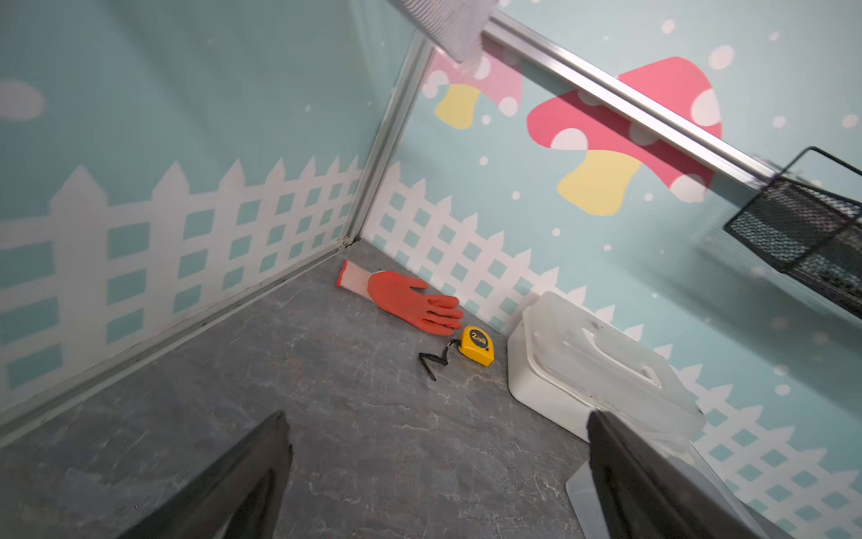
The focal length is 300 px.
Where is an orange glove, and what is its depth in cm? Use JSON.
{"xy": [432, 313], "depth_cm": 52.3}
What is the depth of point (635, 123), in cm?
47.9
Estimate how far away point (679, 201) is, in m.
0.492
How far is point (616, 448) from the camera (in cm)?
7.9
